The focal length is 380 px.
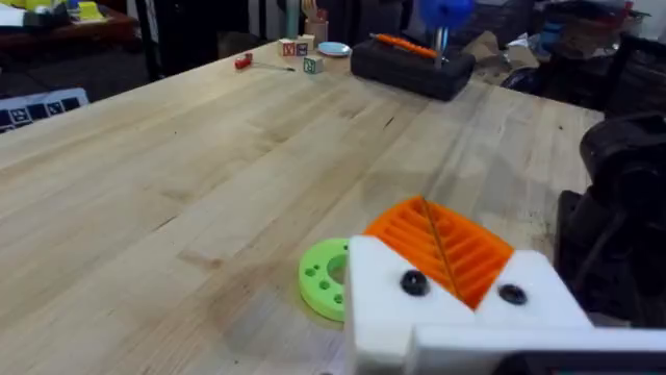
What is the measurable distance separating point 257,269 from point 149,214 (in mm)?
147

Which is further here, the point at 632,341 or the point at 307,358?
the point at 307,358

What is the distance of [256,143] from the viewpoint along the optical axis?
564 mm

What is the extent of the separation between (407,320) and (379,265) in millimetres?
24

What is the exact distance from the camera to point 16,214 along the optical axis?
15.78 inches

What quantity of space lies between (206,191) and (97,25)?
1.251 m

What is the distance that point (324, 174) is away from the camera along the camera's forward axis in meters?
0.515

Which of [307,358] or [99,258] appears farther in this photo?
[99,258]

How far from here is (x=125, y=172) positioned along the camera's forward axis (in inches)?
18.72

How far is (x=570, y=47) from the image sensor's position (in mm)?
1678

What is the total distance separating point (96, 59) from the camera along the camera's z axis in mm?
3148

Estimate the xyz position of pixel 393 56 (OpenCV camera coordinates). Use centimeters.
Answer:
(13.0, -27.3, 77.1)

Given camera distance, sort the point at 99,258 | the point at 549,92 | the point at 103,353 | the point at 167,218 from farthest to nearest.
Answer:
the point at 549,92 → the point at 167,218 → the point at 99,258 → the point at 103,353

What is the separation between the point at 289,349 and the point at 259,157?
29.4 centimetres

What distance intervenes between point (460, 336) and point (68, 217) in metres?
0.443

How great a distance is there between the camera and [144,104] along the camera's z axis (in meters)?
0.631

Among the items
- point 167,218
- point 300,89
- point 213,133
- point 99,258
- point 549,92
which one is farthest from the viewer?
point 549,92

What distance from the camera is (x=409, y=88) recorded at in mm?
777

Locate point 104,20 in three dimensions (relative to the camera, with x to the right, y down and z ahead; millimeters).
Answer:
(-813, -616, 1365)

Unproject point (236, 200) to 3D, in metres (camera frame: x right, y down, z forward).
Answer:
(-0.111, 0.011, 0.452)

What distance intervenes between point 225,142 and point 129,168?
133mm

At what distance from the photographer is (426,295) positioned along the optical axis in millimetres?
111

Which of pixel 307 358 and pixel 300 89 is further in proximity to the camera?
pixel 300 89
